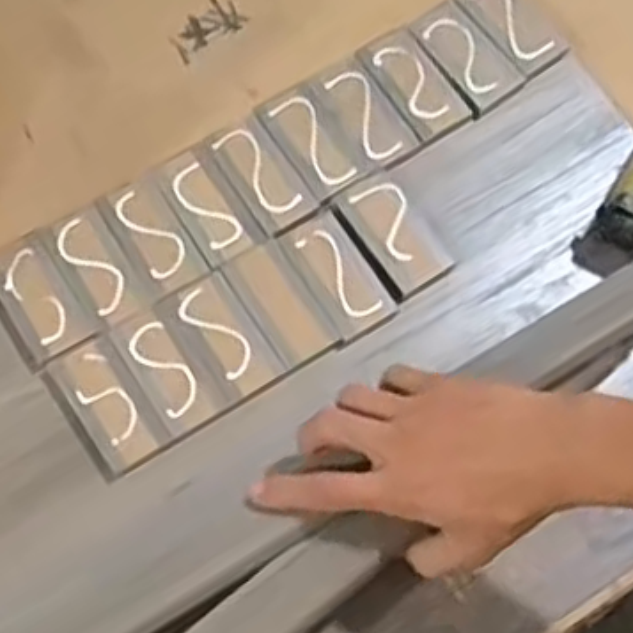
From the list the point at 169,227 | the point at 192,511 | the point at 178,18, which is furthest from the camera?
the point at 178,18

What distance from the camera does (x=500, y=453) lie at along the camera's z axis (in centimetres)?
49.2

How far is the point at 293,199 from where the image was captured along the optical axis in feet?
2.171

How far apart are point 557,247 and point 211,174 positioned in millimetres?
228

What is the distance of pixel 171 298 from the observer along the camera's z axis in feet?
2.068

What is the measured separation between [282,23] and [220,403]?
0.288 metres

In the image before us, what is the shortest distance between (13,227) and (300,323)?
0.635ft

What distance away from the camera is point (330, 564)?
531 mm

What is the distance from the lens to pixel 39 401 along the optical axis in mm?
600

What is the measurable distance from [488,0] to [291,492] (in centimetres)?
38.2

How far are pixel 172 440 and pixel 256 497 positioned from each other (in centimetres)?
7.4

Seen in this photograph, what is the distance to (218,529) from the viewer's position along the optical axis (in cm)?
58.7

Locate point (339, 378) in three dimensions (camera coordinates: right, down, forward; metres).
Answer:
(0.014, 0.038, 0.623)

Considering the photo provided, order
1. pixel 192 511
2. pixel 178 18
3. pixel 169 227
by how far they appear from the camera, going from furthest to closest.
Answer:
pixel 178 18 → pixel 169 227 → pixel 192 511

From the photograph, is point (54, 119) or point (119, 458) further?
point (54, 119)

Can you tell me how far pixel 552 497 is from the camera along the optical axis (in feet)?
1.593

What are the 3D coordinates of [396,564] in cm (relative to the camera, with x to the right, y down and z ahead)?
(4.4, 13.9, 56.5)

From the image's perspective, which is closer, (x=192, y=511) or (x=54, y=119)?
(x=192, y=511)

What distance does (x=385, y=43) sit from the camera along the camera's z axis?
715 mm

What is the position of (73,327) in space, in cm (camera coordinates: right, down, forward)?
(-14.8, 0.7, 61.9)

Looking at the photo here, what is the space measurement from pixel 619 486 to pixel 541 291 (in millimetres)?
212

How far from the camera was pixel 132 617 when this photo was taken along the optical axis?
1.863ft
